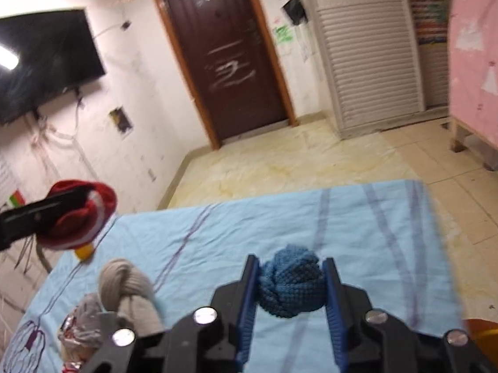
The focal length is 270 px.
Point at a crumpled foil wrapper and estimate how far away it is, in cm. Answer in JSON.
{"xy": [80, 323], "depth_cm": 17.6}
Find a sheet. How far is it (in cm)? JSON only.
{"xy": [373, 233], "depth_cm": 24.0}
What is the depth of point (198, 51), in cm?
219.5
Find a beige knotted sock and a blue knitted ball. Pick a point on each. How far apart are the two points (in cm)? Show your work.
Beige knotted sock: pixel (128, 288), depth ≈ 20.9 cm
Blue knitted ball: pixel (291, 286), depth ≈ 10.7 cm
Difference across the image ≈ 15.5 cm
Depth difference = 20.9 − 10.7 = 10.2 cm
Straight-line distance = √(difference across the image² + depth difference²) = √(15.5² + 10.2²) = 18.6 cm
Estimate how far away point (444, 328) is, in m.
0.15
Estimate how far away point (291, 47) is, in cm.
218.6
